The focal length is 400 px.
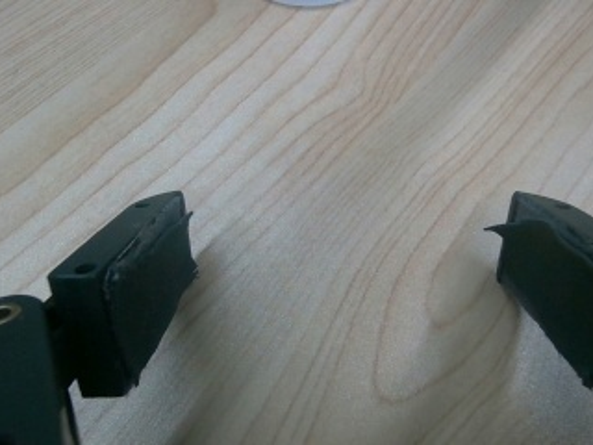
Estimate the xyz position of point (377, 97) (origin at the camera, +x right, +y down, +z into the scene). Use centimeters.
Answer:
(2.5, -3.9, 12.5)

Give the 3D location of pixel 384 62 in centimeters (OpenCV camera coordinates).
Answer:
(2.9, -5.3, 13.0)

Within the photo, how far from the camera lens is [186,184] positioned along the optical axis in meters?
0.114

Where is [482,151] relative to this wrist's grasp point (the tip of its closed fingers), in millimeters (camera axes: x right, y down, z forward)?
(39, -23, 4)

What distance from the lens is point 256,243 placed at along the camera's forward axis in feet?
0.347

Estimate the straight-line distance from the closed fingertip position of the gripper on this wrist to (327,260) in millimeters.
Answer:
13

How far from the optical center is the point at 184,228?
0.088 m

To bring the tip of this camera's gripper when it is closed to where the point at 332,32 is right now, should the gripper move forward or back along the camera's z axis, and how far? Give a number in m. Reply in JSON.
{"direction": "forward", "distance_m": 0.026}

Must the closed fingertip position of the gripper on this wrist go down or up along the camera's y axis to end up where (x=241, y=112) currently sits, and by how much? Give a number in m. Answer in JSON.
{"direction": "up", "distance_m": 0.036}

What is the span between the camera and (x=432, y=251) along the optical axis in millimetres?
103

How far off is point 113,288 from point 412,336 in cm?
6.6

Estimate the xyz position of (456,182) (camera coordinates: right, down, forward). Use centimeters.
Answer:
(4.5, -1.1, 11.1)

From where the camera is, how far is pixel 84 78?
0.132 m

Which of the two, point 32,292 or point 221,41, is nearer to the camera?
point 32,292

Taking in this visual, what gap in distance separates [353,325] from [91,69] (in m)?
0.116

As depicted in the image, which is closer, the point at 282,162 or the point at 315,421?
the point at 315,421

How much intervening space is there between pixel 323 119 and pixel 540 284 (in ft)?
0.244

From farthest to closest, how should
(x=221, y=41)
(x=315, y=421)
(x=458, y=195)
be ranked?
1. (x=221, y=41)
2. (x=458, y=195)
3. (x=315, y=421)

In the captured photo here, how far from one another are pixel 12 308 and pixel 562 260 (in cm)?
9.2

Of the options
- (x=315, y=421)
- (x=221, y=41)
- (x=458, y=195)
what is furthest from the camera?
(x=221, y=41)

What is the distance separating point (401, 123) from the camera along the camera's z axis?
4.72 inches

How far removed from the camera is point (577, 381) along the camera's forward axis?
0.290ft

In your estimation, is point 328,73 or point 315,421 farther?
point 328,73

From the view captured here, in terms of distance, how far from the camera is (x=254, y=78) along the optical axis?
0.129 meters

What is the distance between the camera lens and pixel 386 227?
0.106 meters

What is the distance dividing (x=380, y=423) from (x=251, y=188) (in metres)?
0.067

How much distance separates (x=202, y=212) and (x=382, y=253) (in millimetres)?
49
